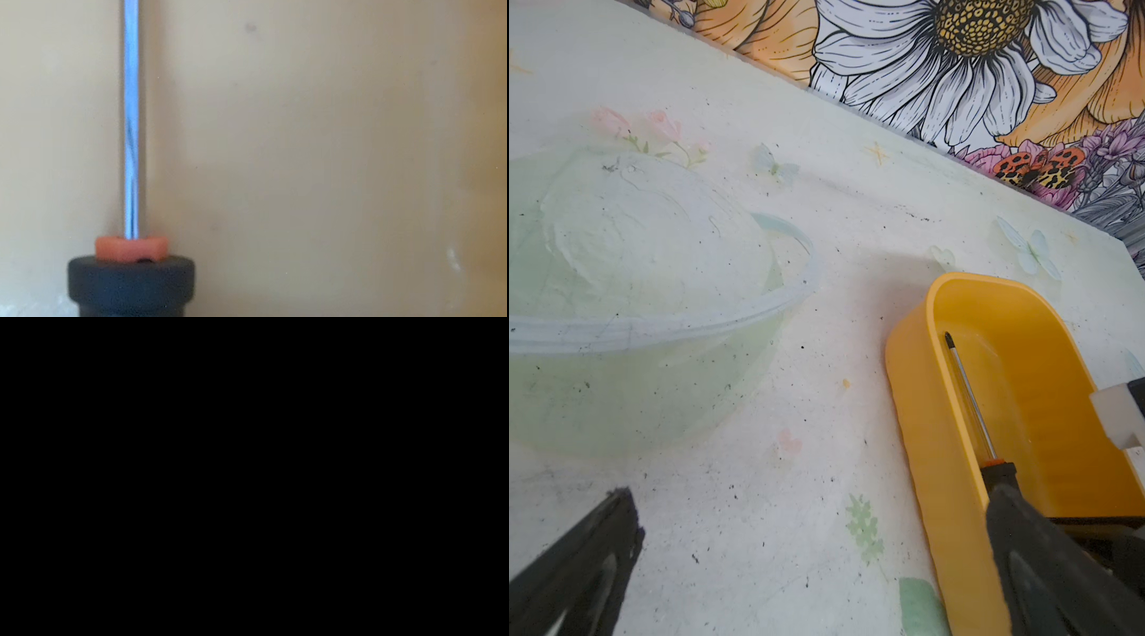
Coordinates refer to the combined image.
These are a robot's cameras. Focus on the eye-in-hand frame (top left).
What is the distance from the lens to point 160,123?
0.093 m

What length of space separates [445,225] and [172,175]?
54 mm

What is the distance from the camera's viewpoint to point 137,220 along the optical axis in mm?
87

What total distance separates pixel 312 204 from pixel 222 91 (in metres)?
0.029

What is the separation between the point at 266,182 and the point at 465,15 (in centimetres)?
4.6

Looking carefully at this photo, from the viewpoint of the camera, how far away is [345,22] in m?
0.097

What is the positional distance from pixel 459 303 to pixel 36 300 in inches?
3.45

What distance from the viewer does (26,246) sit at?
0.289 ft

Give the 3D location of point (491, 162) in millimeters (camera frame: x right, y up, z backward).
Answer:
(42, -1, -97)

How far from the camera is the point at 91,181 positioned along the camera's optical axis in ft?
0.297

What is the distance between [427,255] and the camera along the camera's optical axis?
0.097 m

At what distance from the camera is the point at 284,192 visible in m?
0.095

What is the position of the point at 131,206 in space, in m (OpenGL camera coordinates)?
(-0.025, -0.009, -0.087)

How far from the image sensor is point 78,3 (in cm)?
9.1
